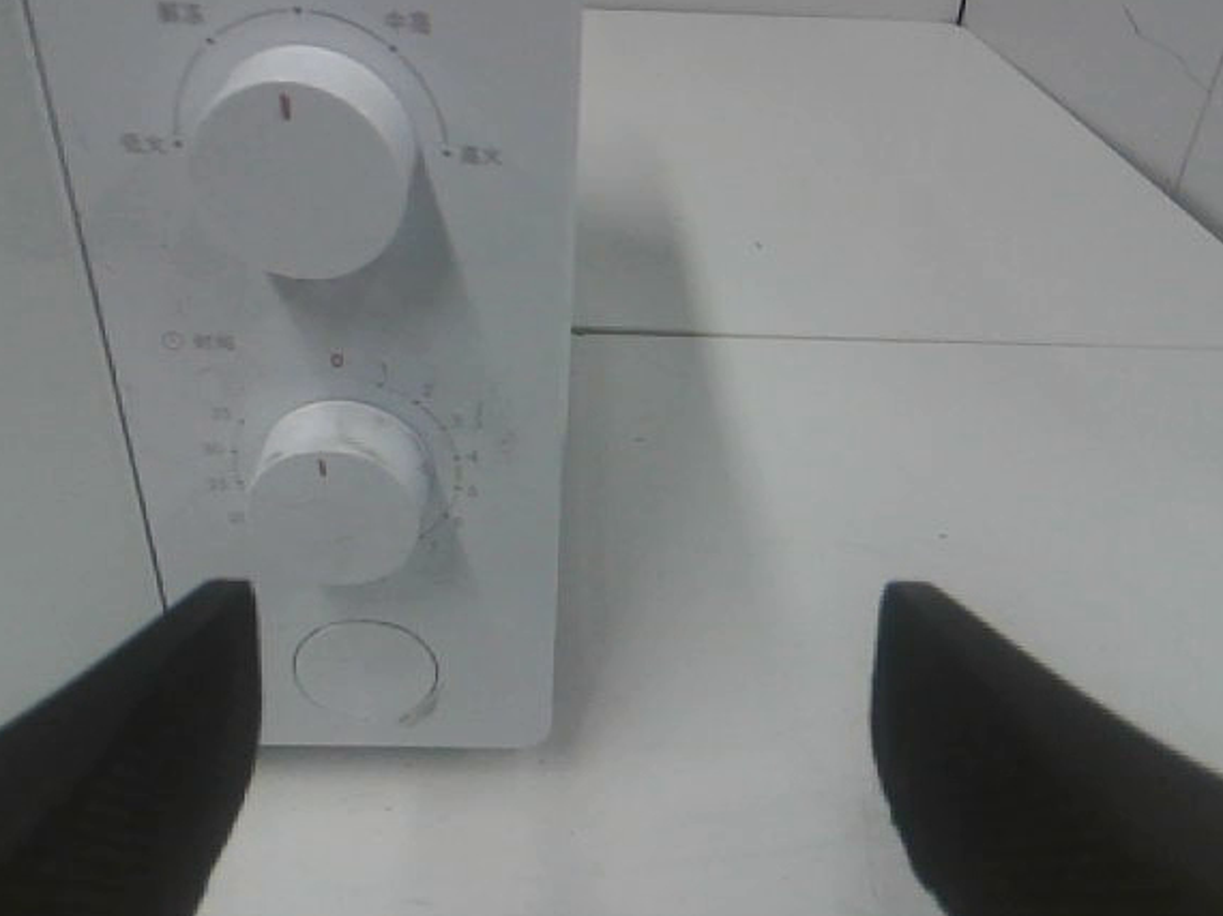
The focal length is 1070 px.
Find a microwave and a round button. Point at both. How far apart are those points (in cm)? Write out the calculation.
Microwave: pixel (230, 159), depth ≈ 18.2 cm
Round button: pixel (367, 672), depth ≈ 27.0 cm
Difference in the image plane ≈ 11.2 cm
Depth difference = 27.0 − 18.2 = 8.8 cm
Straight-line distance = √(difference in the image plane² + depth difference²) = √(11.2² + 8.8²) = 14.2 cm
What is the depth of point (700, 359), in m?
0.50
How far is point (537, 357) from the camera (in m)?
0.22
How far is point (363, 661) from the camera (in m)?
0.27
